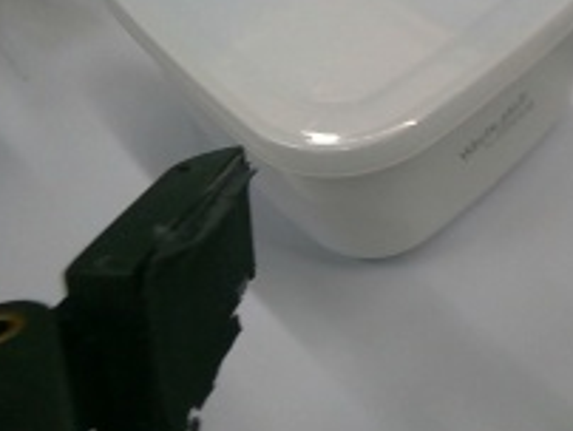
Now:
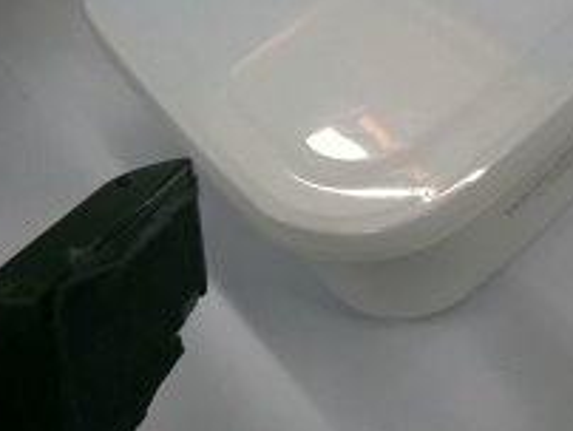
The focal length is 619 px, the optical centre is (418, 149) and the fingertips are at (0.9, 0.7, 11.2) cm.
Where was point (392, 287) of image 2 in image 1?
[360, 228]
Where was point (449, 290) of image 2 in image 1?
[409, 231]
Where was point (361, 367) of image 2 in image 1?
[332, 303]
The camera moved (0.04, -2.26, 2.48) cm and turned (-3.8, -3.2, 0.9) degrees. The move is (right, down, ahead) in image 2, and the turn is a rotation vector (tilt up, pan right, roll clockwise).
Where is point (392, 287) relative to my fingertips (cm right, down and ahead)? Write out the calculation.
In image 1: (360, 228)
Lens distortion: small
Without the rotation = (360, 228) rotated by (3.8, 3.2, -0.9) degrees = (396, 187)
Disparity in y = 187 − 287 = -100 px
Pixels from centre = 187 − 149 = 38 px
Depth = (focal length × move down − pixels from centre × move ahead) ÷ disparity = (619 × (-2.26) − 38 × 2.48) ÷ (-100) = (-1398.94 − 94.24) ÷ (-100) = -1493.18 ÷ (-100) = 14.9 cm
Right of the camera = (x − centre x) × depth ÷ focal length = (392 − 418) × 14.9 ÷ 619 = -0.6 cm
Down from the camera = (y − centre y) × depth ÷ focal length = (287 − 149) × 14.9 ÷ 619 = 3.3 cm
From the fingertips = (right, down, depth) − fingertips = (-0.6, 3.3, 14.9) − (0.9, 0.7, 11.2) = (-1.5, 2.6, 3.7) cm
Is that point where the fingertips would close? no
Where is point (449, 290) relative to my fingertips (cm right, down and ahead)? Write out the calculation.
In image 1: (409, 231)
Lens distortion: small
Without the rotation = (409, 231) rotated by (3.8, 3.2, -0.9) degrees = (445, 189)
Disparity in y = 189 − 290 = -101 px
Pixels from centre = 189 − 149 = 40 px
Depth = (focal length × move down − pixels from centre × move ahead) ÷ disparity = (619 × (-2.26) − 40 × 2.48) ÷ (-101) = (-1398.94 − 99.2) ÷ (-101) = -1498.14 ÷ (-101) = 14.8 cm
Right of the camera = (x − centre x) × depth ÷ focal length = (449 − 418) × 14.8 ÷ 619 = 0.7 cm
Down from the camera = (y − centre y) × depth ÷ focal length = (290 − 149) × 14.8 ÷ 619 = 3.4 cm
From the fingertips = (right, down, depth) − fingertips = (0.7, 3.4, 14.8) − (0.9, 0.7, 11.2) = (-0.2, 2.7, 3.6) cm
Is that point where the fingertips would close? no
